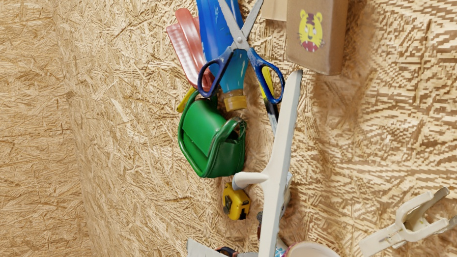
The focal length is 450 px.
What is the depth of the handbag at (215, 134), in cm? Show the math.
Edge pixels: (214, 95), (214, 178)
Physical span across the view ~ 13.3 cm
Apparent span = 178 - 95 = 83 px
Distance = focal length * physical span / apparent span = 450 * 13.3 / 83 = 72.1 cm
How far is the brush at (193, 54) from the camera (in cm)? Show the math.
Edge pixels: (182, 8), (205, 90)
Physical span across the view ~ 13.2 cm
Apparent span = sqrt((205 - 182)**2 + (90 - 8)**2) = 85 px
Distance = focal length * physical span / apparent span = 450 * 13.2 / 85 = 69.9 cm
